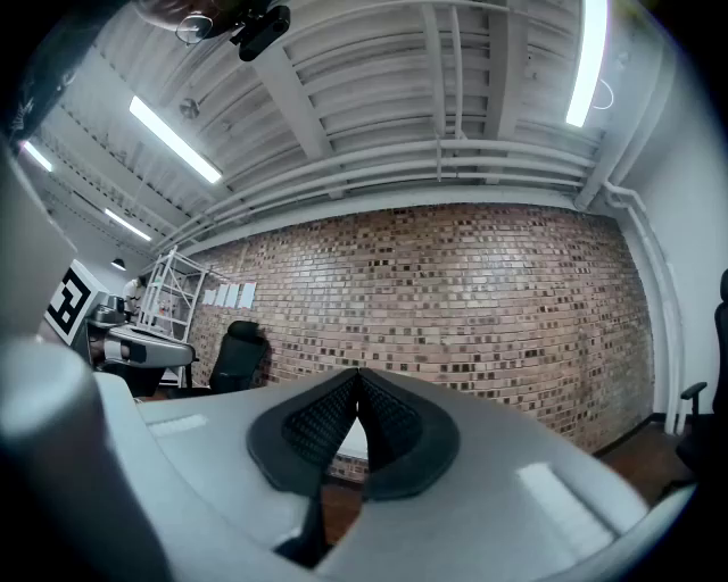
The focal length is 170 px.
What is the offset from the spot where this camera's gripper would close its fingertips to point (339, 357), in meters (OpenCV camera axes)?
(-0.149, 0.465, 1.049)

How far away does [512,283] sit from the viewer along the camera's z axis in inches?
39.31

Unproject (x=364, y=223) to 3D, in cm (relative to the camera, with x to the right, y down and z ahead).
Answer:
(2.6, -56.2, 153.2)

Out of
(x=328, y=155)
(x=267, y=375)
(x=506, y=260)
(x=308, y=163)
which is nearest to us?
(x=506, y=260)

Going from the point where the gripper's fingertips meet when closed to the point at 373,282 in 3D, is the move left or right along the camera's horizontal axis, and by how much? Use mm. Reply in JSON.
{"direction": "right", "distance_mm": 97}

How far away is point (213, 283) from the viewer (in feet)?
6.28

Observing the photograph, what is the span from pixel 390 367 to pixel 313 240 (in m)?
1.32

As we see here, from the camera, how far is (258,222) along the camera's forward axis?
6.720 ft

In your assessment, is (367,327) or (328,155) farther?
(328,155)

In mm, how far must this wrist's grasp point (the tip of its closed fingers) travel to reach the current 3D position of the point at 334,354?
1172

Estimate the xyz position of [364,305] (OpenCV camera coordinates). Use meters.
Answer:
(0.021, 0.153, 1.250)

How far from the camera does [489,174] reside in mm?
1123

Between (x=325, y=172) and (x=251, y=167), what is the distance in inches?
37.54

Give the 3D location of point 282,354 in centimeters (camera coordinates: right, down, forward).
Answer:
(-64.6, 57.2, 128.1)

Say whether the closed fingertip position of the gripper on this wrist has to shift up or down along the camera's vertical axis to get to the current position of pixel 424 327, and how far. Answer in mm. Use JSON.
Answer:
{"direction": "down", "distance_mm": 235}

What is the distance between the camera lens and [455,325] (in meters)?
1.02

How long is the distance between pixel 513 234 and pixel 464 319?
2.817 ft

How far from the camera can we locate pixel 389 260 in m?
1.32

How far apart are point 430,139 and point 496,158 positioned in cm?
64.4

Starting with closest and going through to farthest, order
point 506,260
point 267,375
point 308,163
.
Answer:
1. point 506,260
2. point 267,375
3. point 308,163

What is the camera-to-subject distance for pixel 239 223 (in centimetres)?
216.8

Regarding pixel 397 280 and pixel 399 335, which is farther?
pixel 397 280

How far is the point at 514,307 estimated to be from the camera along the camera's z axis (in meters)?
0.94

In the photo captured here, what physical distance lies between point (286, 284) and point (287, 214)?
958 millimetres

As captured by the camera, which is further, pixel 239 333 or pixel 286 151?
pixel 286 151

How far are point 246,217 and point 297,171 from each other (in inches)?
56.38

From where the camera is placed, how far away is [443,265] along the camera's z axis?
1193 millimetres
